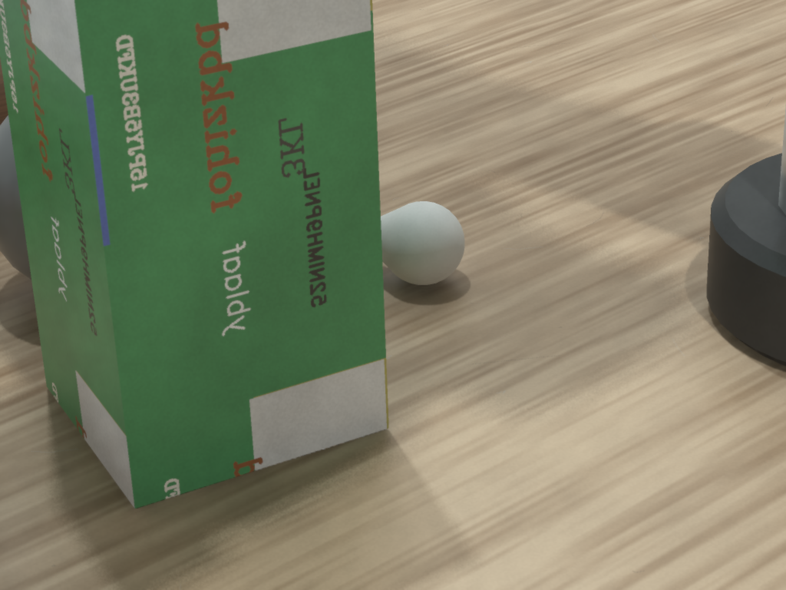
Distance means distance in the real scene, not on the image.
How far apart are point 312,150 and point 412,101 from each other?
256 mm

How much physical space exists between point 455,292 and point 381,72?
18.3 centimetres

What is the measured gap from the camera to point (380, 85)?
2.425 ft

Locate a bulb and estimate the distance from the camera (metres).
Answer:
[421,242], 0.580 metres

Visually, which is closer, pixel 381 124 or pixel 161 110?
pixel 161 110

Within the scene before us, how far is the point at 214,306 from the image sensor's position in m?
0.48

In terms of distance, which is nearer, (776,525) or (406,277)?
(776,525)

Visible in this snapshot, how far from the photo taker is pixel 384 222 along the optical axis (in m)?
0.59

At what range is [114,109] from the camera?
1.450 ft

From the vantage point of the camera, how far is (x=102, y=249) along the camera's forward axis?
0.46 m

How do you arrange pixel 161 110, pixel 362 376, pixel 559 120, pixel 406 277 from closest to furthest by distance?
pixel 161 110, pixel 362 376, pixel 406 277, pixel 559 120

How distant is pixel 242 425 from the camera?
0.50 metres

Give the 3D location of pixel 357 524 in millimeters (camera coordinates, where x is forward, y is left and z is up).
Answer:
(485, 9, -59)

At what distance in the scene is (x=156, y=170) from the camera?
45.4 cm

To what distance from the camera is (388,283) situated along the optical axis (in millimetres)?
598

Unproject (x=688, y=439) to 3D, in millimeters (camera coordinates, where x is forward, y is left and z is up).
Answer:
(515, -81, -39)

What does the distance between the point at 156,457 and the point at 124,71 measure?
0.11 metres

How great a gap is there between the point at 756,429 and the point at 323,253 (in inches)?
5.13
